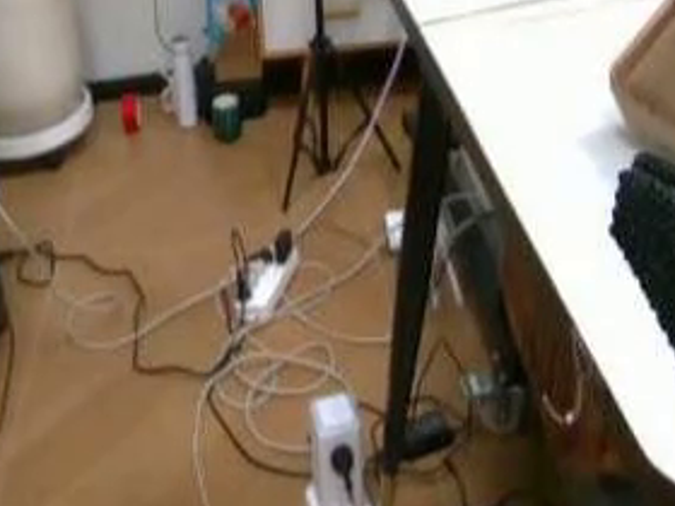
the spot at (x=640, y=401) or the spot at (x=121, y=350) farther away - The spot at (x=121, y=350)
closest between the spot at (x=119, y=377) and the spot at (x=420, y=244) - The spot at (x=420, y=244)
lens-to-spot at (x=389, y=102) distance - 8.2 feet
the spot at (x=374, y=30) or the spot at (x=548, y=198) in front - The spot at (x=548, y=198)
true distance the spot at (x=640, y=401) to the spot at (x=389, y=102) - 7.3 feet
